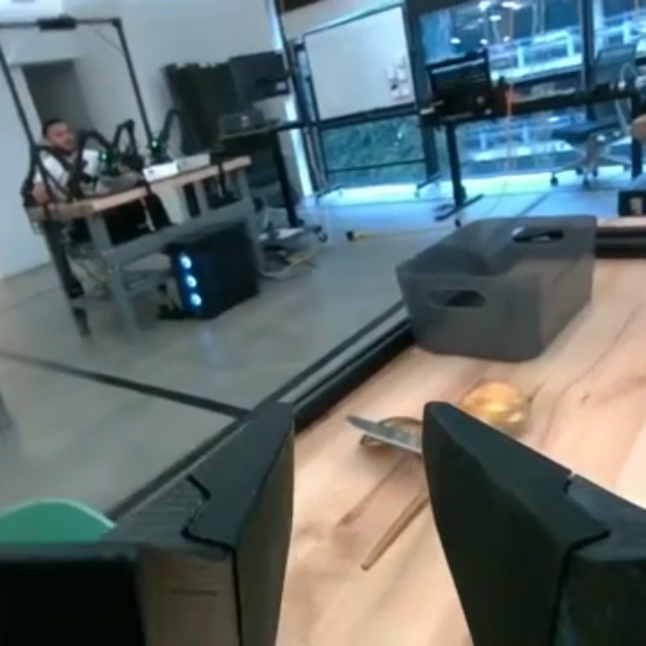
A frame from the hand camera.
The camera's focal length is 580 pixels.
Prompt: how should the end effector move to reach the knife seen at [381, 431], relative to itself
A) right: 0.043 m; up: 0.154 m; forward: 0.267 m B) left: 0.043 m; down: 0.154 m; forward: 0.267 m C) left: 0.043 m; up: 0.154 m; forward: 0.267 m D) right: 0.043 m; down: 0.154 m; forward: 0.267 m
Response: D

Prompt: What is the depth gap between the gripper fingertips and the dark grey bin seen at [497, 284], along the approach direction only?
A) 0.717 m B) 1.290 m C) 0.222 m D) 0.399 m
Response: D

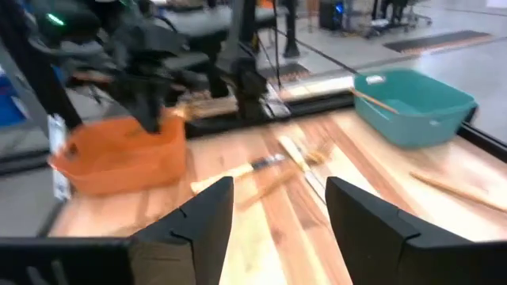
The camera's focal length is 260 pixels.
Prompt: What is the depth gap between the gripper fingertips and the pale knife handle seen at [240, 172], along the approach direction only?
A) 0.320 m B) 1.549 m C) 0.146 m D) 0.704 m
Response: A

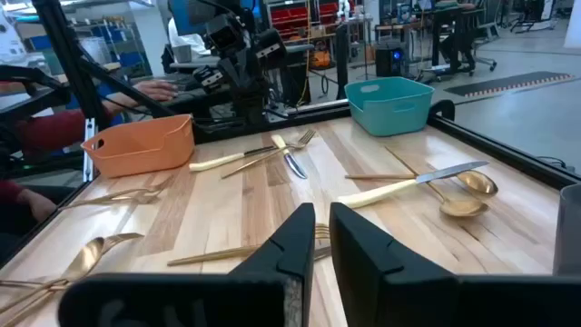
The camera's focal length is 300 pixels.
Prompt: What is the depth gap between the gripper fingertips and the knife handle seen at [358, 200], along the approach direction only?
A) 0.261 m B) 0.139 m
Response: A

